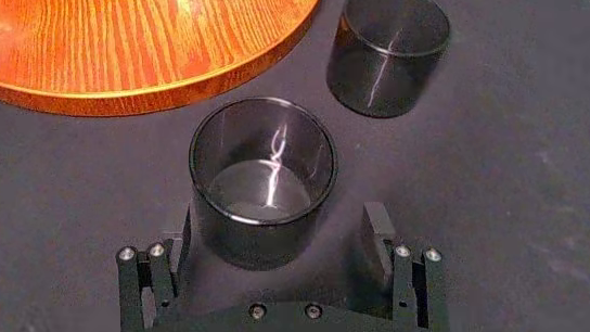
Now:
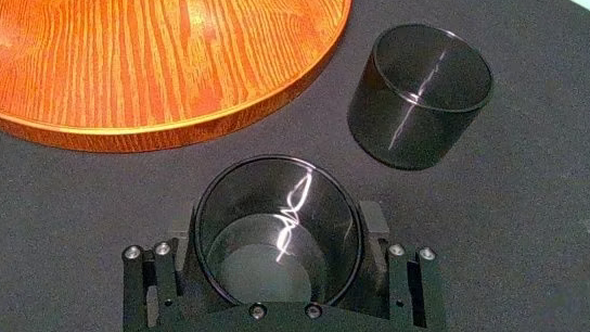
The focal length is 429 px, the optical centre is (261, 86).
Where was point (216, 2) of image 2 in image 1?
out of view
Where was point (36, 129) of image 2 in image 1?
[40, 96]
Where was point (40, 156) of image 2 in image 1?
[46, 122]
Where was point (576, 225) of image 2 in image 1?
[533, 156]
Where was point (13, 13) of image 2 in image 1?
[11, 0]
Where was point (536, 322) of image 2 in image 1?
[497, 236]
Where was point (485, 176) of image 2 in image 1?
[452, 120]
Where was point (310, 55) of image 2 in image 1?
[289, 23]
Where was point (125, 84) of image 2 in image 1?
[120, 56]
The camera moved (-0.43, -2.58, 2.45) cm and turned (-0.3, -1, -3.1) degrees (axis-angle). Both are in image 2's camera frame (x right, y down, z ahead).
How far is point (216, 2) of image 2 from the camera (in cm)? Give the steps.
Match in image 1: out of view, so can't triangulate
Depth by eye ≈ 33.2 cm
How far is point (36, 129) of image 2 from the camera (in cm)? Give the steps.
Match in image 1: (40, 96)
Lens distortion: small
With the camera's turn undone = (40, 96) rotated by (0.3, 1, 3.1) degrees = (49, 82)
Parallax in y = 82 - 129 = -47 px
Pixels from centre = 82 - 86 = -4 px
Depth = (focal length · move down - pixels from centre · move ahead) / parallax = (429 · (-2.58) - (-4) · 2.45) / (-47) = (-1106.82 - (-9.8)) / (-47) = -1097.02 / (-47) = 23.3 cm
